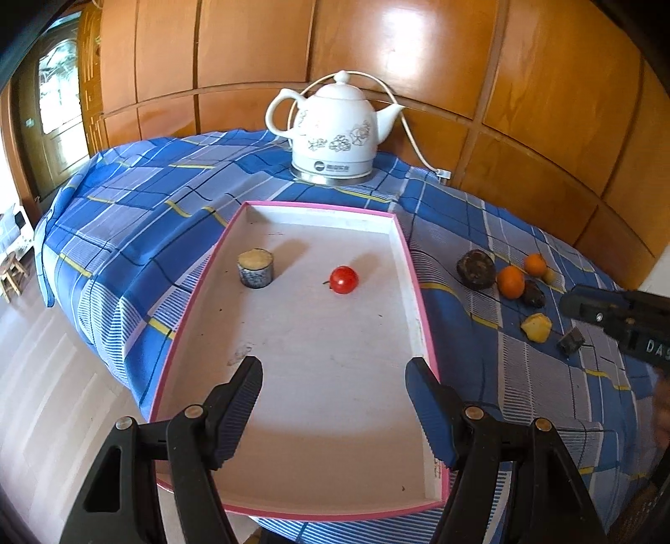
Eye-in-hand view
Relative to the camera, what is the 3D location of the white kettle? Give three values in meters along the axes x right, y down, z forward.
(0.005, -0.243, 0.341)

